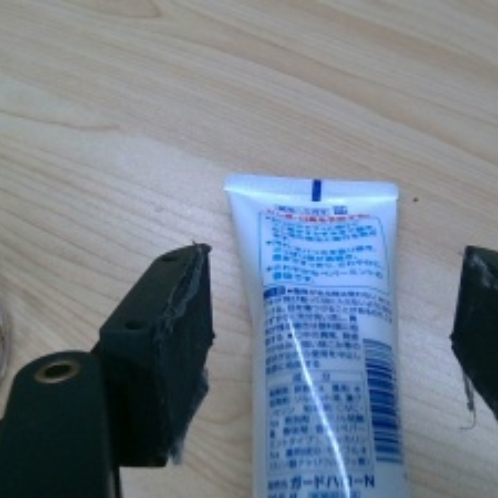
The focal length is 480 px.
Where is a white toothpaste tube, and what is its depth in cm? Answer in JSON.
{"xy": [317, 226], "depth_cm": 15.5}
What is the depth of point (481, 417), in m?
0.15
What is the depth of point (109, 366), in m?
0.07
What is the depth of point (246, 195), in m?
0.17
